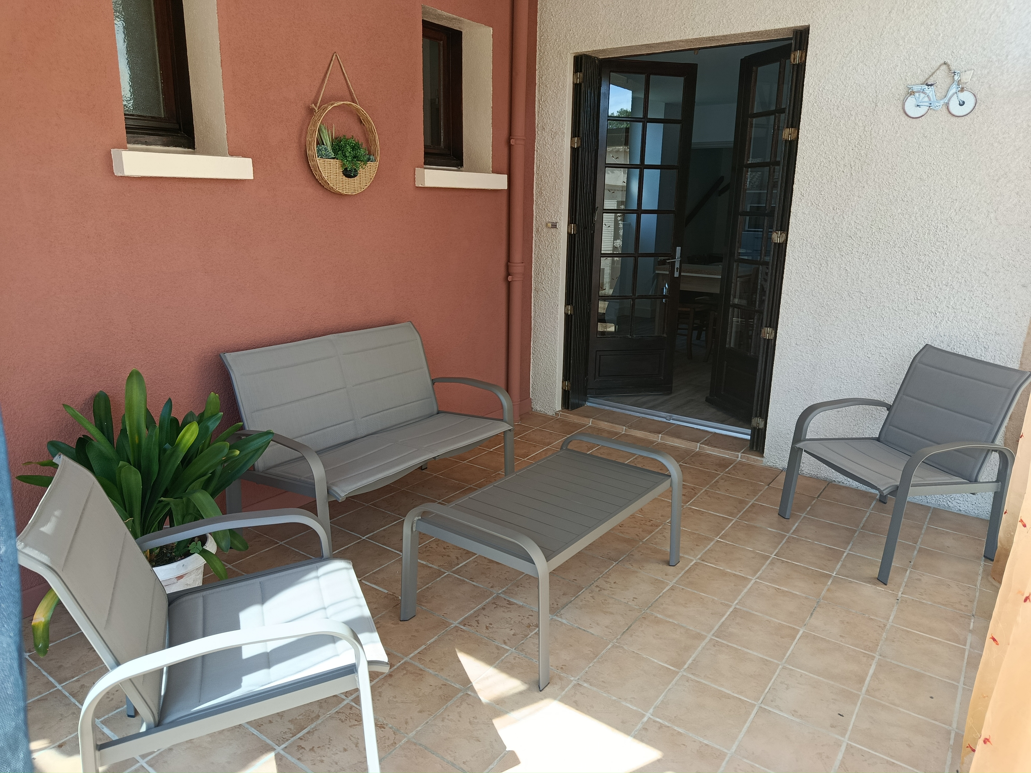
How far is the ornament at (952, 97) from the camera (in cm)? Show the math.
Edge pixels: (904, 100), (975, 98)
Physical size ≈ 33.4 cm
Apparent size = √((975 - 904)² + (100 - 98)²) = 71 px
Focal length ≈ 710 px
Depth = focal length × physical size / apparent size = 710 × 33.4 / 71 = 334.0 cm
